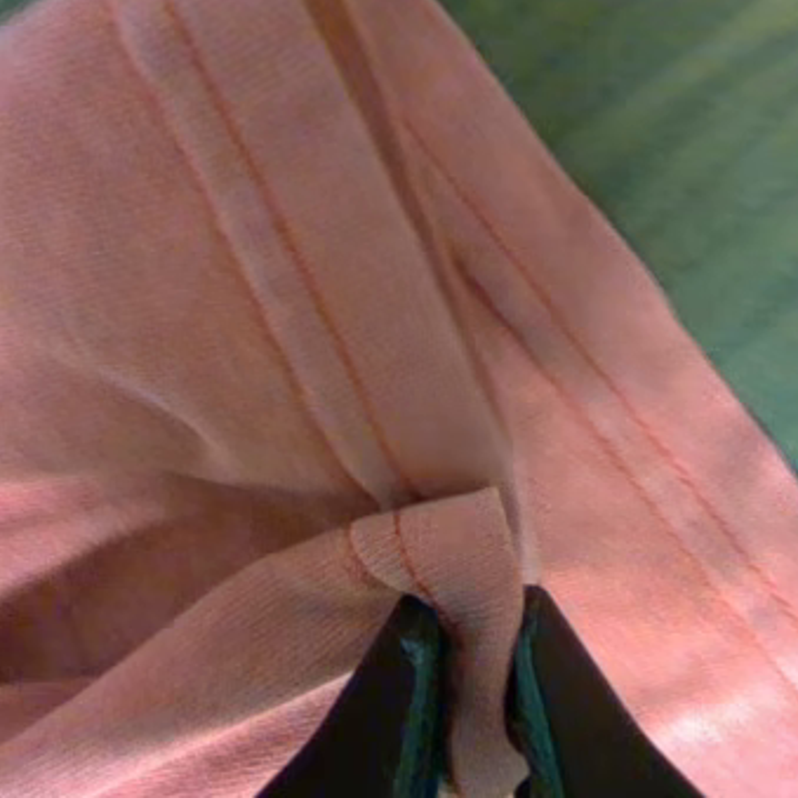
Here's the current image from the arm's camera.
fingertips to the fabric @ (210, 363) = left: 33 mm, then up: 31 mm, then forward: 18 mm
